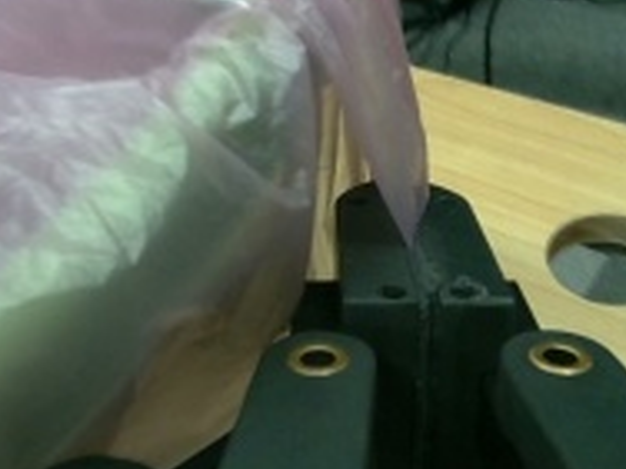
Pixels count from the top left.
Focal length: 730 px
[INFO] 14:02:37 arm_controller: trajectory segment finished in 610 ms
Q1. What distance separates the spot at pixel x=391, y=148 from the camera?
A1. about 99 millimetres

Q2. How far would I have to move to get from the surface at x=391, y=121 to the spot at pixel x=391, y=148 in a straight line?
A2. about 4 millimetres

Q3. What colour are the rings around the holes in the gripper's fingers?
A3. Gold or brass

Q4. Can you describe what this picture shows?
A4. A dark gripper is beside a thin, translucent pinkish plastic bag that hangs over something, with a light wooden surface with a round hole behind it.

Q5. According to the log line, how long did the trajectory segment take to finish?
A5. 610 ms

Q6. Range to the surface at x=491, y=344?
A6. about 80 millimetres

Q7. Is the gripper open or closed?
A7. Open

